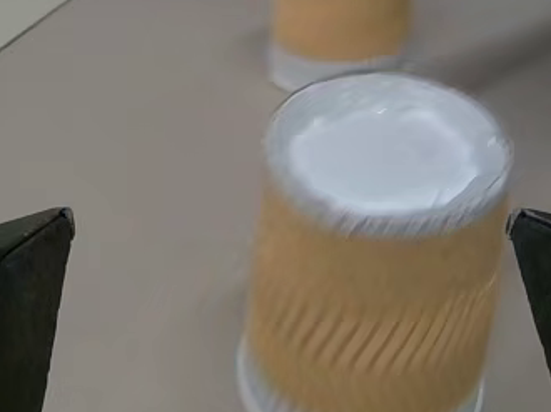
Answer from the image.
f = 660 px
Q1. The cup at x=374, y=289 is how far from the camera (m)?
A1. Roughly 0.153 metres.

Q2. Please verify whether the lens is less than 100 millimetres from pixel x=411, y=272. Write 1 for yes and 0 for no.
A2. 0

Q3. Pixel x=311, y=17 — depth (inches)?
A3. I'd say 11.7 inches.

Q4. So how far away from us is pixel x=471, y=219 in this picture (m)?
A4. 0.148 metres from the camera.

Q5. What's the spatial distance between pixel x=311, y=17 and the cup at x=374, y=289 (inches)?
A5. 7.1 inches

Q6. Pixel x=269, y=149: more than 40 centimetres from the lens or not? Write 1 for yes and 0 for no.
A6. 0

